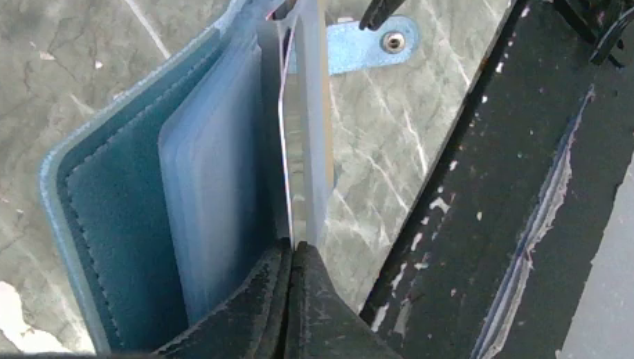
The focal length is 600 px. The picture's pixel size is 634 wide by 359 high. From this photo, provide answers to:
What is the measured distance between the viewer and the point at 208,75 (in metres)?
0.12

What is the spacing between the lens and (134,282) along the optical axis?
0.11 metres

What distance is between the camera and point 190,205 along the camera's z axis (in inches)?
3.78

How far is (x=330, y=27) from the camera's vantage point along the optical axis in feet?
0.85

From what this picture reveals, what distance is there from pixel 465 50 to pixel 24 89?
8.00 inches

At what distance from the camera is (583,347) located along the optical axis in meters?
0.33

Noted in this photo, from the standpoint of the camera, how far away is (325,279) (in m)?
0.12

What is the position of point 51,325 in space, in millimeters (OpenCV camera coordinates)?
(-91, 50, 206)

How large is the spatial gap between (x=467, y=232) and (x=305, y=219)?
0.16 meters

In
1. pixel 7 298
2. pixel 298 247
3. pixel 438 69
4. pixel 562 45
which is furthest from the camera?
pixel 562 45

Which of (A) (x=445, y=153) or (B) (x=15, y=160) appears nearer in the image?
(B) (x=15, y=160)

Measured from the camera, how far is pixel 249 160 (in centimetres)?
12.6

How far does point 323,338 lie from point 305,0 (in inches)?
4.12

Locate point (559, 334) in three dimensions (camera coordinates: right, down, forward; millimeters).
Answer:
(132, 84, 320)

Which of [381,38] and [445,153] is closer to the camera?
[381,38]

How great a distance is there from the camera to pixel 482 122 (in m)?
0.30

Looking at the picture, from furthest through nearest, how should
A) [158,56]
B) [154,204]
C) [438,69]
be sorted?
[438,69] → [158,56] → [154,204]

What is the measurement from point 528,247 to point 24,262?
9.30 inches

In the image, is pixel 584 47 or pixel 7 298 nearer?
pixel 7 298

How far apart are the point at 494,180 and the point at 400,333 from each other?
93 millimetres

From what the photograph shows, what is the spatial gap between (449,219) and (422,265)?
0.03 meters

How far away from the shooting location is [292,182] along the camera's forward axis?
0.477ft

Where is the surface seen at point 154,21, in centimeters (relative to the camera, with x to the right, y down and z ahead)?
(-6.1, -6.0, 22.7)
